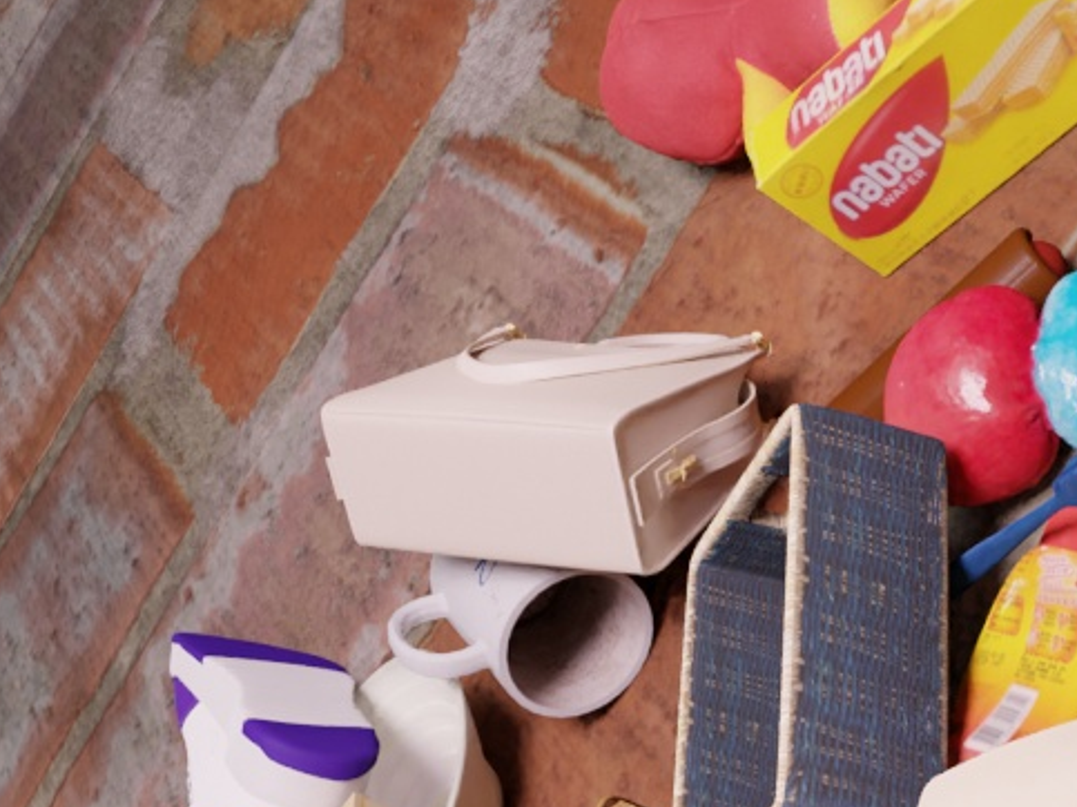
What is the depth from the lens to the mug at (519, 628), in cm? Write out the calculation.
Edges: (385, 627), (649, 655)
Actual span across the view ≈ 13.5 cm
Apparent span = √((649 − 385)² + (655 − 627)²) = 265 px
Focal length ≈ 2050 px
Depth = focal length × actual span ÷ apparent span = 2050 × 13.5 ÷ 265 = 104.4 cm
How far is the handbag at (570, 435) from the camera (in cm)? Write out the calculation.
Edges: (320, 418), (763, 435)
Actual span across the view ≈ 22.1 cm
Apparent span = √((763 − 320)² + (435 − 418)²) = 443 px
Depth = focal length × actual span ÷ apparent span = 2050 × 22.1 ÷ 443 = 102.3 cm
